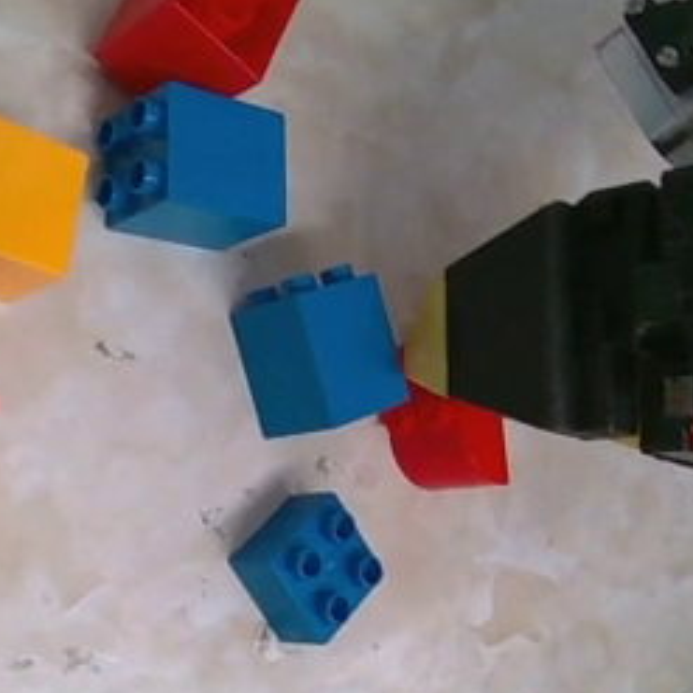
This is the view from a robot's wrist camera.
- Between saying the blue lego at 192,158 is on the photo's right and saying it is on the photo's left, which is the mistake, the first or the second?
= the first
- Suppose I flip the picture like a mirror. Where does the blue lego at 192,158 land relative to the blue brick at 315,335: right or left?
= right
